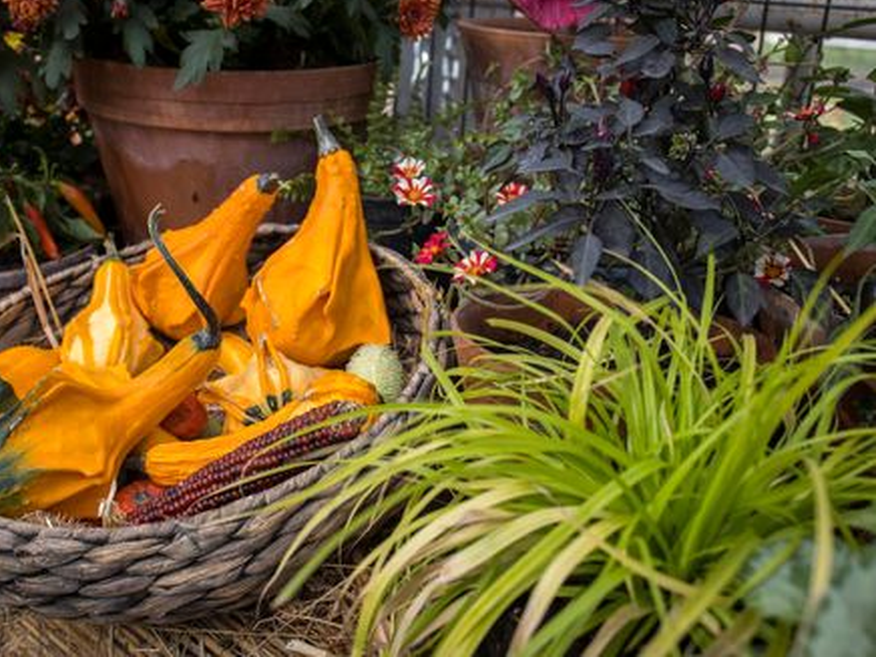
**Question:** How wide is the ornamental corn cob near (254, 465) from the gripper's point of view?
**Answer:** 3.5 cm

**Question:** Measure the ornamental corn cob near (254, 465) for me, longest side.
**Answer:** 18.2 cm

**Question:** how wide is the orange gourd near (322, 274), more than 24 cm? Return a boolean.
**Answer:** False

